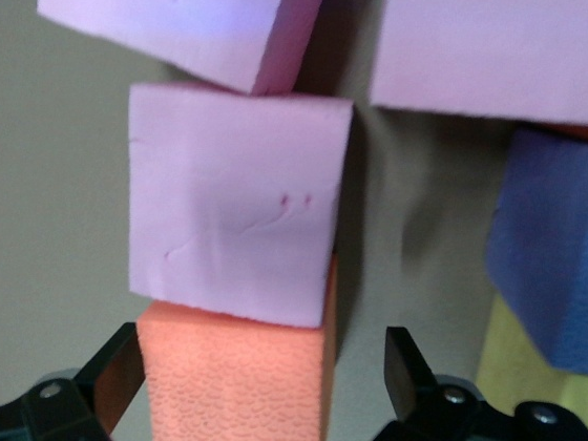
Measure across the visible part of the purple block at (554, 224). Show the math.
True size ≈ 6.5 cm
Opposite edges: (554, 134), (554, 366)
Size in the image = 366 - 134 = 232 px
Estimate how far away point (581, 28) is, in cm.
8.7
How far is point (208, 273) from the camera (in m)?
0.118
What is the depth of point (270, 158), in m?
0.107
